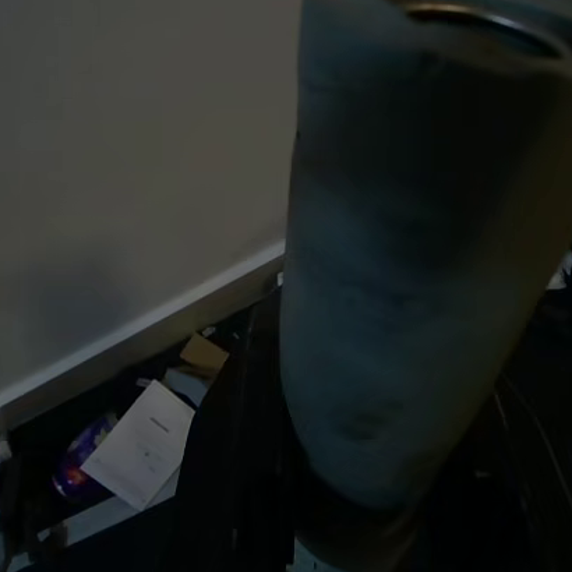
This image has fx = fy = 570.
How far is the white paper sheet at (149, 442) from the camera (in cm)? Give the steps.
True size ≈ 11.7 cm
Edge pixels: (110, 490), (183, 403)
Size in pixels = sqrt((183 - 110)^2 + (490 - 403)^2) = 114 px
Distance = focal length * true size / size in pixels = 570 * 11.7 / 114 = 58.5 cm
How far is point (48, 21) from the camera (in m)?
0.326
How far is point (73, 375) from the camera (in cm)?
63.4
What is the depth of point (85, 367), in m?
0.633
